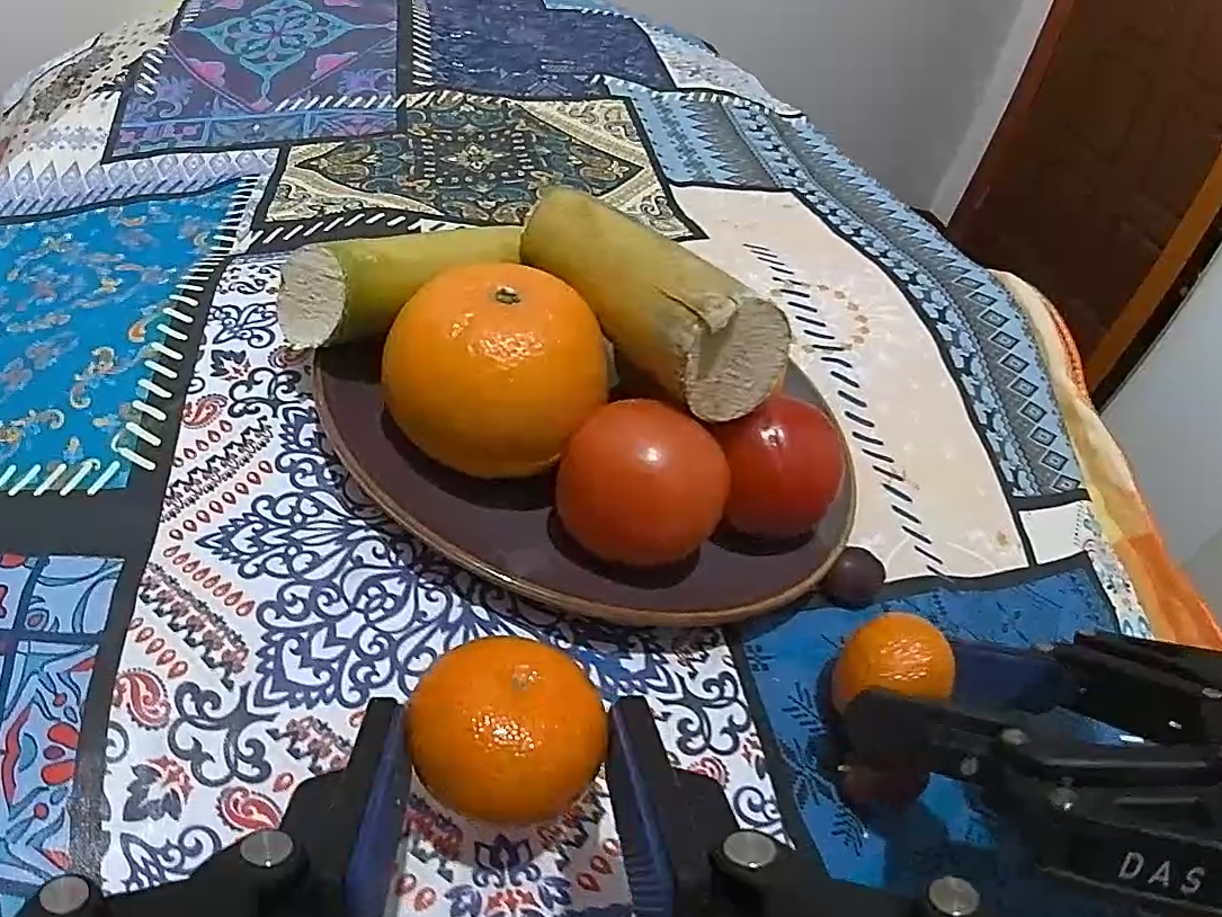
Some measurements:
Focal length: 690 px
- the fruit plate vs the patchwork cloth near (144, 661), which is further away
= fruit plate
